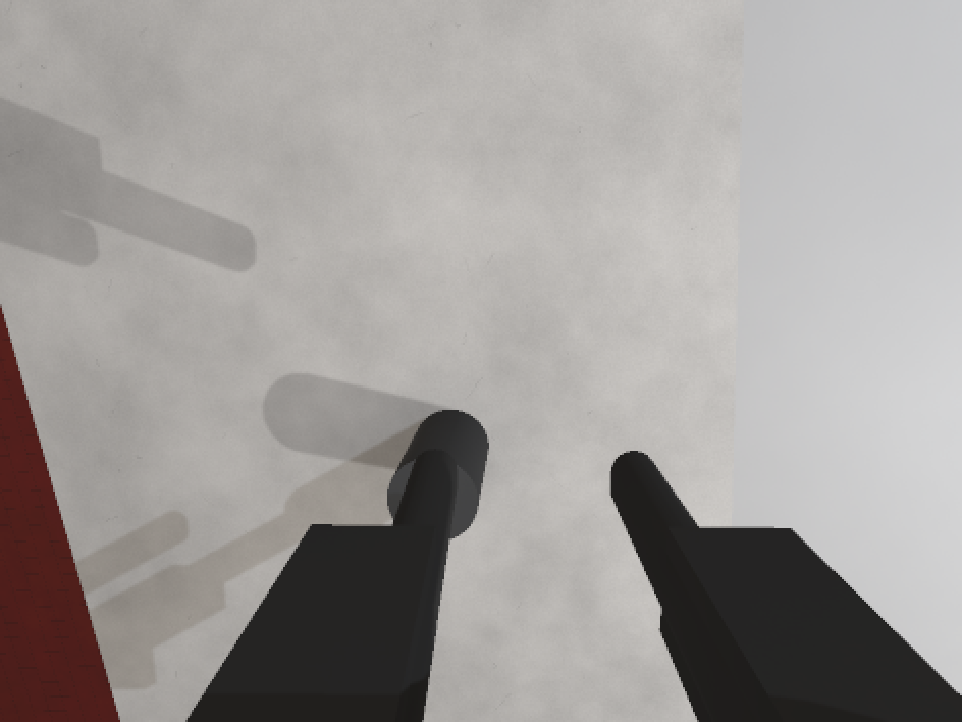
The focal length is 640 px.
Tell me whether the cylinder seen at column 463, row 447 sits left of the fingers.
Yep.
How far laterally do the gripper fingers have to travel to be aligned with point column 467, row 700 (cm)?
Left 2.3 centimeters.
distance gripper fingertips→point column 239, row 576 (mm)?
Approximately 215 millimeters.
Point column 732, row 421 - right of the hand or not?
Yep.
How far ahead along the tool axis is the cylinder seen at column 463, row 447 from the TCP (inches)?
Approximately 3.4 inches.
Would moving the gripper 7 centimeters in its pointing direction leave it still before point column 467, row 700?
Yep.
